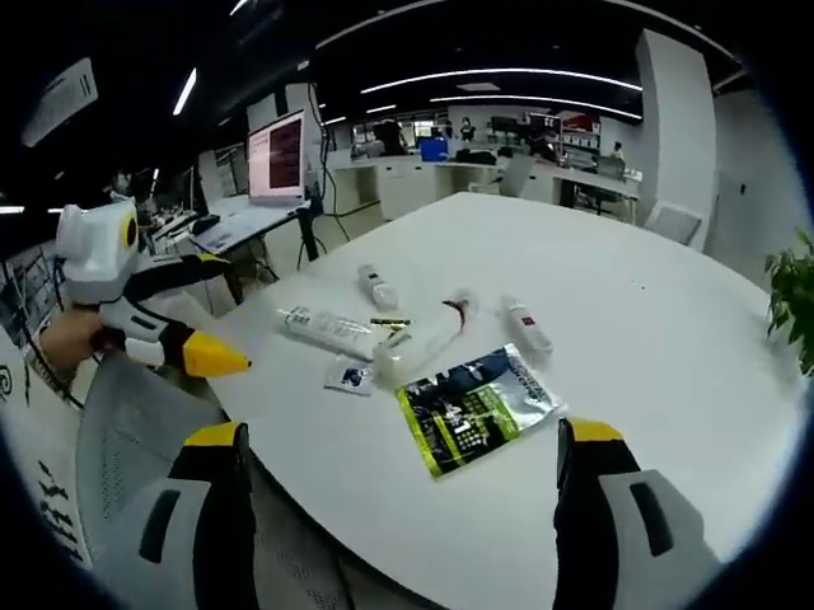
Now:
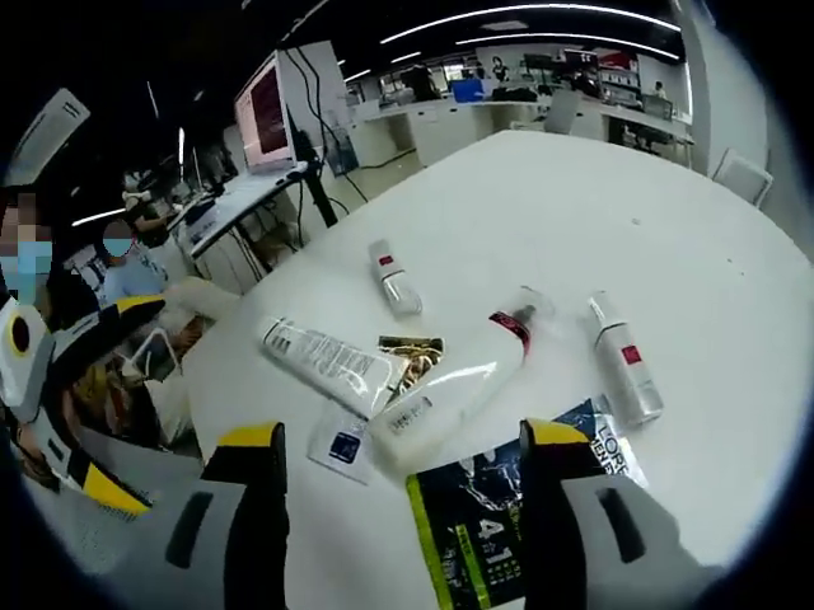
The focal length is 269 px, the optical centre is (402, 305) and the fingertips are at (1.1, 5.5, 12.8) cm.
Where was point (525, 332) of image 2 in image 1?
[462, 311]
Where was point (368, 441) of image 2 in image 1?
[369, 372]
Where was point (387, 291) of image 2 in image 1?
[374, 294]
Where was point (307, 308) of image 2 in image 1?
[311, 305]
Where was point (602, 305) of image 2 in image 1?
[509, 300]
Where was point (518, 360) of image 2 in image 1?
[458, 327]
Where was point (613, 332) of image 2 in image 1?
[516, 312]
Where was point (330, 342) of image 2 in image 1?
[338, 319]
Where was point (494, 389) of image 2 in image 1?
[445, 342]
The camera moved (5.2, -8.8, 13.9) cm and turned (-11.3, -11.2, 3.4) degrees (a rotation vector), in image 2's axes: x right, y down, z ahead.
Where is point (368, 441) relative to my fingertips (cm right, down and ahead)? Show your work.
Same point in image 1: (369, 372)
Lens distortion: too large to triangulate
Depth by eye: about 18.8 cm
Right of the camera: about -2.7 cm
Down from the camera: about 10.6 cm
From the fingertips = (right, down, depth) - fingertips = (-2.7, 10.6, 18.8) - (1.1, 5.5, 12.8) = (-3.8, 5.1, 6.0) cm
If I closed now, would that point be between the fingertips? no
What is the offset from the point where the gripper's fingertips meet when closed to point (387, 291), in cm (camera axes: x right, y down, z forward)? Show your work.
Same point in image 1: (374, 294)
Lens distortion: small
Without the rotation = (374, 294) rotated by (11.3, 11.2, -3.4) degrees = (425, 240)
Parallax in y = 240 - 291 = -51 px
Pixels from centre = 240 - 305 = -65 px
Depth = (focal length * move down - pixels from centre * move ahead) / parallax = (269 * (-8.8) - (-65) * 13.9) / (-51) = (-2367.2 - (-903.5)) / (-51) = -1463.7 / (-51) = 28.7 cm
Right of the camera = (x - centre x) * depth / focal length = (387 - 402) * 28.7 / 269 = -1.6 cm
Down from the camera = (y - centre y) * depth / focal length = (291 - 305) * 28.7 / 269 = -1.5 cm
From the fingertips = (right, down, depth) - fingertips = (-1.6, -1.5, 28.7) - (1.1, 5.5, 12.8) = (-2.7, -7.0, 15.9) cm
If I closed now, would that point be between the fingertips? no
